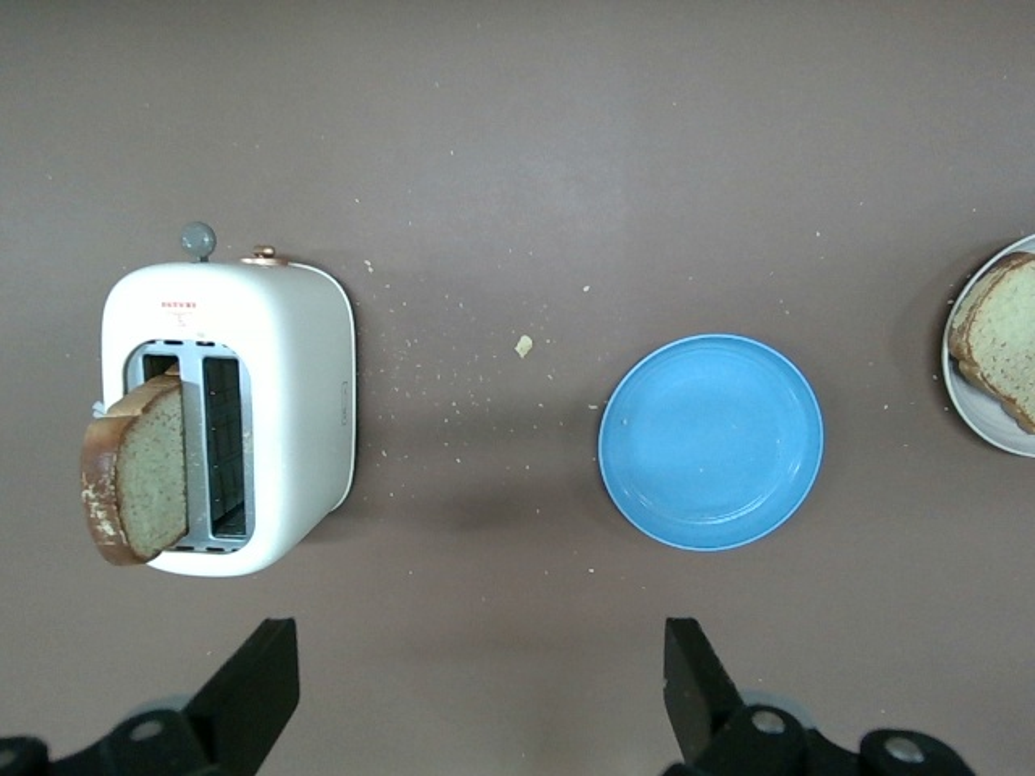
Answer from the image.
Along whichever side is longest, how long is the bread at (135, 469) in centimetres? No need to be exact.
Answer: 11cm.
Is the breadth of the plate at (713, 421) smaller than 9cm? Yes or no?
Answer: No.
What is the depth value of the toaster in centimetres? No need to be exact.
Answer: 41cm.
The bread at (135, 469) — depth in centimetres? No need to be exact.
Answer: 38cm.
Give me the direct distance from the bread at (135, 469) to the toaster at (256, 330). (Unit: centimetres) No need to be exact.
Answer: 11cm.
